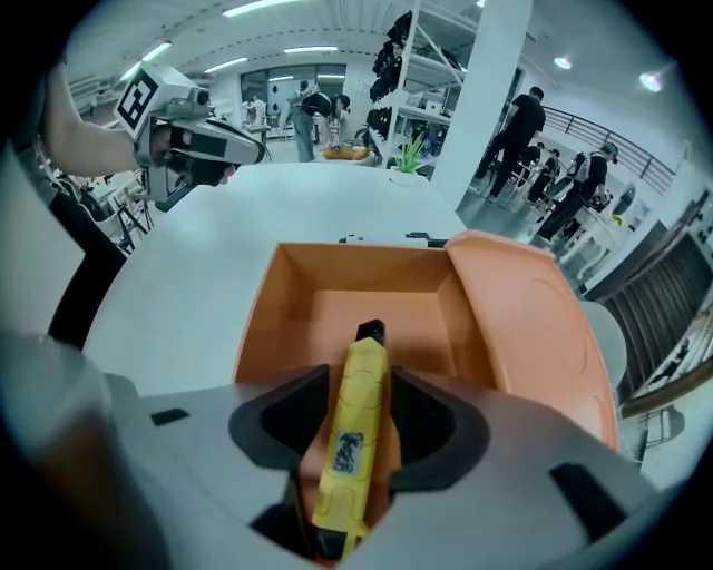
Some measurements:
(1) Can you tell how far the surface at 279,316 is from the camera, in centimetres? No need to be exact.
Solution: 11 cm.
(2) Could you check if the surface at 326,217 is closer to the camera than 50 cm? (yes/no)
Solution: Yes.
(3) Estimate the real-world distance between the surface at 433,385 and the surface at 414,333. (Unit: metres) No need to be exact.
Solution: 0.07 m.
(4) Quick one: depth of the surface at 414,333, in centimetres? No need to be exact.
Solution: 14 cm.
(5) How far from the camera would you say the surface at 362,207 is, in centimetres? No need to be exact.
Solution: 27 cm.
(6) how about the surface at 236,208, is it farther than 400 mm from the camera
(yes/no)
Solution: No.
